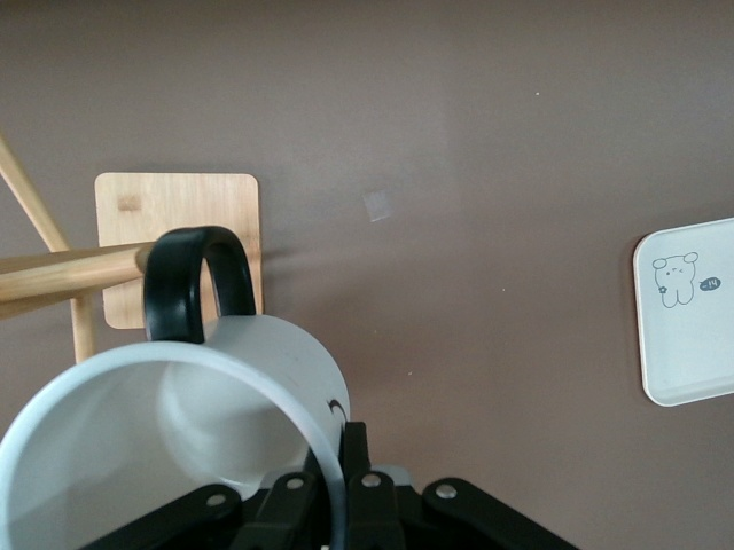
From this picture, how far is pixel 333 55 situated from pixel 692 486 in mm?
686

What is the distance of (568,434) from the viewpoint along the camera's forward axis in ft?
1.78

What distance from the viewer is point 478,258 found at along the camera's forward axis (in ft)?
1.65

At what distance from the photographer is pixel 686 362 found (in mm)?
546

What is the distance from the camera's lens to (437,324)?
0.51m

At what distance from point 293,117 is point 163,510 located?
421 millimetres

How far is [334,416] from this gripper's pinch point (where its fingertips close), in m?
0.03

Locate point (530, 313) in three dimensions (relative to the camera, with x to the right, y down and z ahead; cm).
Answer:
(18.6, 3.9, 51.7)

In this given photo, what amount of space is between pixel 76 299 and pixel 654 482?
666 millimetres

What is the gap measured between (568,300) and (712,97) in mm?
286

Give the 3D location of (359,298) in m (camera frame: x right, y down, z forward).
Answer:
(-0.012, 0.020, 0.492)

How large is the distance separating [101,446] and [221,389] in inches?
2.00

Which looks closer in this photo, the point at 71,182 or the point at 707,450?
the point at 71,182

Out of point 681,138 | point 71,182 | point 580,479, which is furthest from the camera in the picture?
point 580,479

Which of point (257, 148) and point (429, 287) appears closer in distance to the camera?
point (257, 148)

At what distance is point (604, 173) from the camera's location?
0.51 m

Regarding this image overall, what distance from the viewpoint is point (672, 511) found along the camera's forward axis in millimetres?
573

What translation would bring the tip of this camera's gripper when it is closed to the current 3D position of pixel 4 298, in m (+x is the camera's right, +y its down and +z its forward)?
(-0.141, -0.055, 0.018)

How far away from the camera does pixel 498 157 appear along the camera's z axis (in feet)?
1.61

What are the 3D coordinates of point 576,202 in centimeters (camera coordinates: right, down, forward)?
(23.6, -8.9, 50.7)

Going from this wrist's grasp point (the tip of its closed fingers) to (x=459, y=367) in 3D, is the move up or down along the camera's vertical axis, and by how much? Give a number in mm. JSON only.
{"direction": "down", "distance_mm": 39}

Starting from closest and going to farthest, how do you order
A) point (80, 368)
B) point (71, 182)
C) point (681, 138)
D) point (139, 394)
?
1. point (80, 368)
2. point (139, 394)
3. point (71, 182)
4. point (681, 138)

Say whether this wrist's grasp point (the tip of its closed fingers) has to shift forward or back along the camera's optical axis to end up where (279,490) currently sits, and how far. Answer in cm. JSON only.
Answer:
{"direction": "back", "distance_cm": 5.0}

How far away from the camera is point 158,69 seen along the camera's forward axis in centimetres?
44.1

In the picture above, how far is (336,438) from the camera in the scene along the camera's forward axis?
138 millimetres
